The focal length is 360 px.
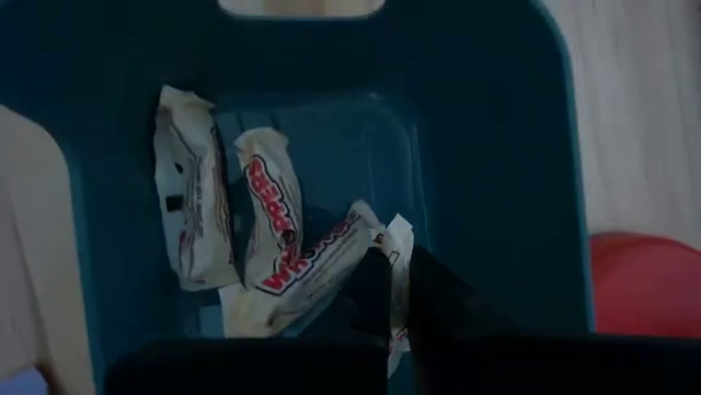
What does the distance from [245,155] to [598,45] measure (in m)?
0.21

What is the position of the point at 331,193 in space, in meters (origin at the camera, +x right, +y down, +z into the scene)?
(-0.010, -0.003, 0.164)

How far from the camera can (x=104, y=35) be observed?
91mm

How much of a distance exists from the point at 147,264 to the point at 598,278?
8.03 inches

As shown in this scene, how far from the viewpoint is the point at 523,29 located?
0.10 m

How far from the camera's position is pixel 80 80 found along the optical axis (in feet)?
0.31

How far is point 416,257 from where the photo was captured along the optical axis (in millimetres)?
95

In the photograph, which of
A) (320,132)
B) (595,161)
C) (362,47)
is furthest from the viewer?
(595,161)

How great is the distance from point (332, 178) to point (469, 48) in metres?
0.08

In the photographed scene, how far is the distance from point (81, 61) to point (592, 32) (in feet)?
0.80

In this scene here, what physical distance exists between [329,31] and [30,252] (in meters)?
0.14

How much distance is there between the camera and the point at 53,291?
0.14 metres

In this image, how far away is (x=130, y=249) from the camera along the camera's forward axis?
0.12 m

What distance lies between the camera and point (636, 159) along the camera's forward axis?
21.2 centimetres

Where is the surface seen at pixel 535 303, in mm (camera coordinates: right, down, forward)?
(61, 35, 119)

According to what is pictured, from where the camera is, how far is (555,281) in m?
0.11

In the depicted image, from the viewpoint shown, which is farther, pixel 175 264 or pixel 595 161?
pixel 595 161

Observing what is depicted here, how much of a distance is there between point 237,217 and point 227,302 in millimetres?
47

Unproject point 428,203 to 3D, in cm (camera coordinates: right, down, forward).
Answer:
(3.6, 0.2, 17.0)

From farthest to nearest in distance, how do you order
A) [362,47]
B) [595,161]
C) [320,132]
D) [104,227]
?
1. [595,161]
2. [320,132]
3. [362,47]
4. [104,227]

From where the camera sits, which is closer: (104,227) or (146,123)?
(104,227)

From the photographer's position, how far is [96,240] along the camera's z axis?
0.10 m
